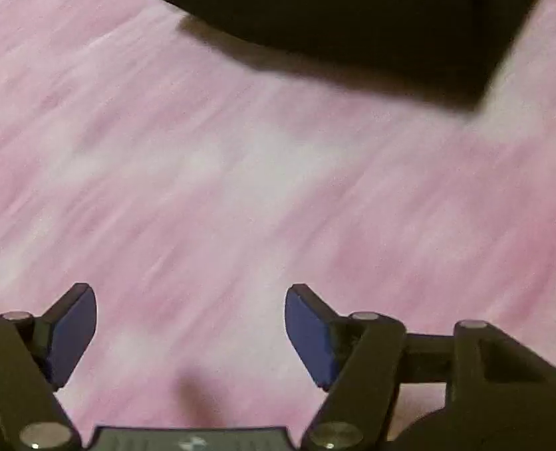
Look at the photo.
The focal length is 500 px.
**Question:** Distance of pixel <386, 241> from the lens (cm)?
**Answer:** 21.3 cm

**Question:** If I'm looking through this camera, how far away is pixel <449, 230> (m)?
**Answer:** 0.209 m

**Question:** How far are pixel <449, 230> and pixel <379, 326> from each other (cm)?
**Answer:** 12.0 cm

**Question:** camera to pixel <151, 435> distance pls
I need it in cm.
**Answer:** 6.5 cm

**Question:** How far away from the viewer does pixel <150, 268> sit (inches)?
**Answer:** 9.2 in

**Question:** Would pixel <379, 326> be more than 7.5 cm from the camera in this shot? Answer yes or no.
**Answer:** yes

